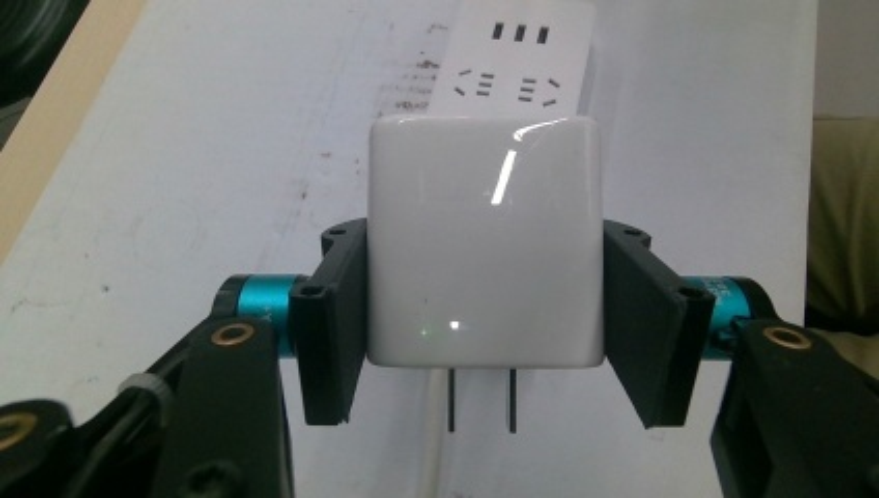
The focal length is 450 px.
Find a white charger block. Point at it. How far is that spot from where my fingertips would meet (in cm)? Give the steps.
Where the fingertips would meet: at (478, 279), depth ≈ 11.4 cm
White charger block: at (486, 233), depth ≈ 9.1 cm
Forward = object depth − fingertip depth = 9.1 − 11.4 = -2.3 cm
Right of the fingertips ≈ 0.0 cm
Down from the fingertips ≈ -1.1 cm
Straight-line distance = √(forward² + right² + down²) = √((-2.3)² + 0.0² + (-1.1)²) = 2.5 cm
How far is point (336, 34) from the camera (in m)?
0.34
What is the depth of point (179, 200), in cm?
31.1
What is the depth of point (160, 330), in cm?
28.0
